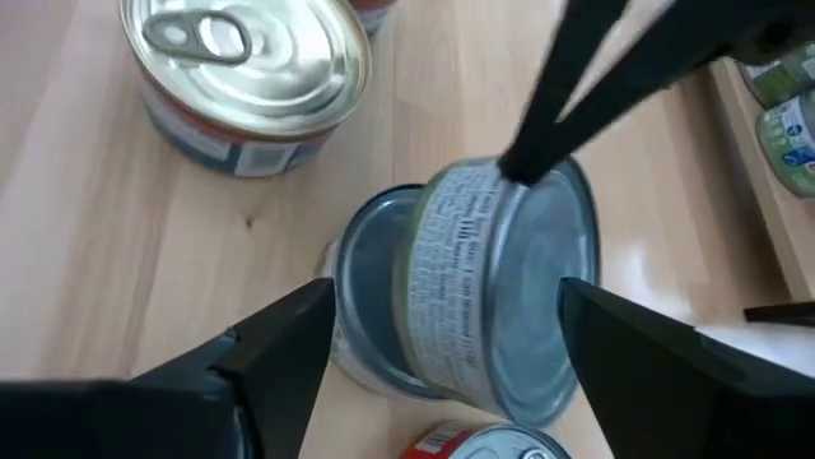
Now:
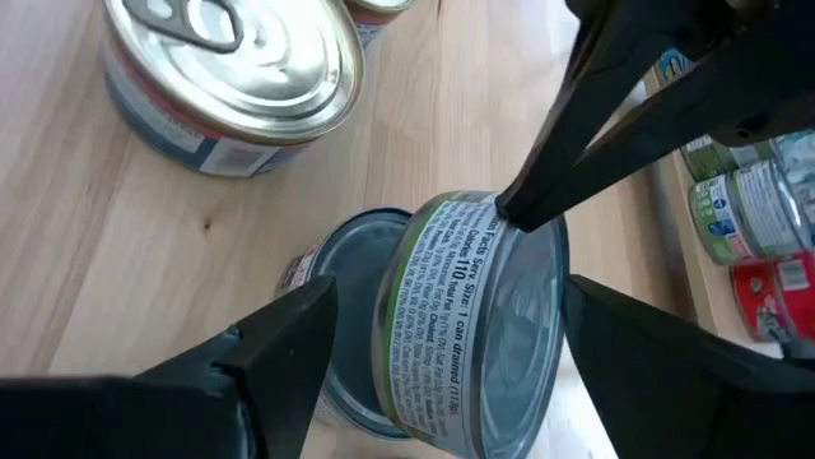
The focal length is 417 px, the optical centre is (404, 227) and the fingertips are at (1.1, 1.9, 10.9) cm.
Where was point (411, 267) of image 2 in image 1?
[421, 233]
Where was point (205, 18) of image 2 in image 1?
[216, 36]
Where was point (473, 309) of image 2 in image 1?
[478, 265]
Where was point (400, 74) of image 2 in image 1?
[416, 50]
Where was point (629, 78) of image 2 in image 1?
[611, 15]
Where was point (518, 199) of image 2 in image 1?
[513, 154]
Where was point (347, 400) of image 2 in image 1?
[387, 366]
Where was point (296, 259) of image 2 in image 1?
[330, 243]
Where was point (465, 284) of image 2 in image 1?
[469, 243]
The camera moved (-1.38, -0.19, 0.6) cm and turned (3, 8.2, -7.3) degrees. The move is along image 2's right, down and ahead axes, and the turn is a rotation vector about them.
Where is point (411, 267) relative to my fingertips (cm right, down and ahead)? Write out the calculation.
Match in image 1: (421, 233)
Lens distortion: small
With the camera's turn undone = (421, 233) rotated by (-3, -8.2, 7.3) degrees = (359, 253)
Parallax in x = 359 − 411 = -52 px
Pixels from centre = 359 − 404 = -45 px
Depth = (focal length × move right − pixels from centre × move ahead) ÷ parallax = (417 × (-1.38) − (-45) × 0.6) ÷ (-52) = (-575.46 − (-27)) ÷ (-52) = -548.46 ÷ (-52) = 10.5 cm
Right of the camera = (x − centre x) × depth ÷ focal length = (411 − 404) × 10.5 ÷ 417 = 0.2 cm
Down from the camera = (y − centre y) × depth ÷ focal length = (267 − 227) × 10.5 ÷ 417 = 1.0 cm
Offset = (right, down, depth) − fingertips = (0.2, 1.0, 10.5) − (1.1, 1.9, 10.9) = (-0.9, -0.9, -0.4) cm
Would the fingertips close on that exact spot? yes
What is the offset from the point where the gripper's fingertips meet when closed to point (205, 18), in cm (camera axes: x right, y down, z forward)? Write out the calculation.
Match in image 1: (216, 36)
Lens distortion: small
With the camera's turn undone = (216, 36) rotated by (-3, -8.2, 7.3) degrees = (171, 22)
Parallax in x = 171 − 205 = -34 px
Pixels from centre = 171 − 404 = -233 px
Depth = (focal length × move right − pixels from centre × move ahead) ÷ parallax = (417 × (-1.38) − (-233) × 0.6) ÷ (-34) = (-575.46 − (-139.8)) ÷ (-34) = -435.66 ÷ (-34) = 12.8 cm
Right of the camera = (x − centre x) × depth ÷ focal length = (205 − 404) × 12.8 ÷ 417 = -6.1 cm
Down from the camera = (y − centre y) × depth ÷ focal length = (18 − 227) × 12.8 ÷ 417 = -6.4 cm
Offset = (right, down, depth) − fingertips = (-6.1, -6.4, 12.8) − (1.1, 1.9, 10.9) = (-7.2, -8.3, 1.9) cm
Would the fingertips close on that exact spot? no
